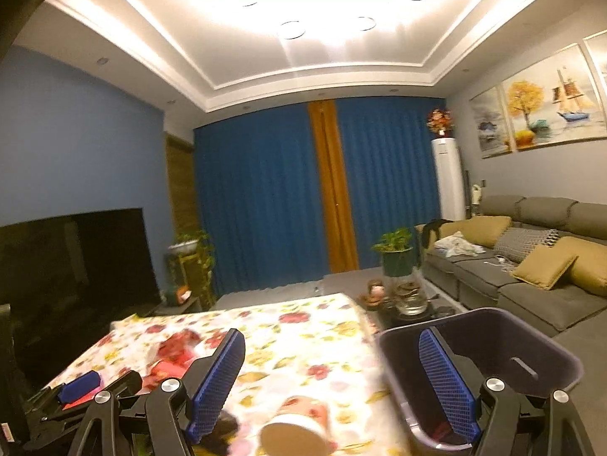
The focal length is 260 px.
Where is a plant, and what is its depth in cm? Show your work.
Location: (396, 240)
Opposite edges: (372, 249), (411, 236)
Span in the image = sqrt((411 - 372)**2 + (249 - 236)**2) = 41 px
Physical span ~ 25.4 cm
Distance = focal length * physical span / span in the image = 260 * 25.4 / 41 = 161.1 cm
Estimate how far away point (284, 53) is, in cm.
200.8
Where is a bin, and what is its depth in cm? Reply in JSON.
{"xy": [505, 348], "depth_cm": 33.8}
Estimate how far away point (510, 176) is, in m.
2.175
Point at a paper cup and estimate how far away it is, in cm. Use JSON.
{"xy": [296, 437], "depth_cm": 19.7}
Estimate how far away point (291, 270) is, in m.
3.387
